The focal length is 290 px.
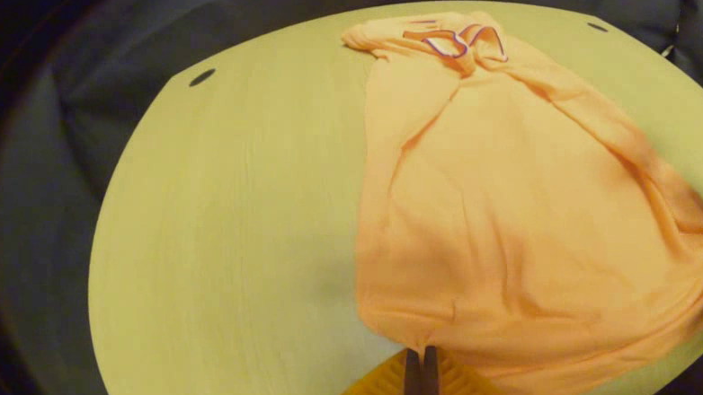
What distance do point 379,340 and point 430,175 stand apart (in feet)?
0.439

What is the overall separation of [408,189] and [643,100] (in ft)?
1.212

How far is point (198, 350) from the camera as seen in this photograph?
0.571 feet

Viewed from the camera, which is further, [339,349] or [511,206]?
[511,206]

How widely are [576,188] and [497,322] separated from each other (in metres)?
0.132

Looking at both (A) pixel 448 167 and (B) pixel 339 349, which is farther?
(A) pixel 448 167

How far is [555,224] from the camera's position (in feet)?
0.513

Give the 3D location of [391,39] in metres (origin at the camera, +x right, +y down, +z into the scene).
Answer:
(0.037, -0.235, 0.323)

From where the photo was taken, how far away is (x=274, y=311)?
0.177 metres

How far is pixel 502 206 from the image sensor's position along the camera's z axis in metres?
0.174

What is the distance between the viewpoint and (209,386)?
0.507 ft

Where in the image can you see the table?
(223, 246)

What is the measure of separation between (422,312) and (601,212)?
0.515ft

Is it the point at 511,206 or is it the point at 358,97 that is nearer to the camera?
the point at 511,206

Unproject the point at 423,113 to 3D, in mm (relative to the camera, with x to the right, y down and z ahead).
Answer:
(61, -88, 244)

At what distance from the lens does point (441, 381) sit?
9.3cm

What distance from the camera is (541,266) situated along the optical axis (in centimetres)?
14.2

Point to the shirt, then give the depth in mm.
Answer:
(511, 210), 170 mm

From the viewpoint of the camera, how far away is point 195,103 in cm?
43.6
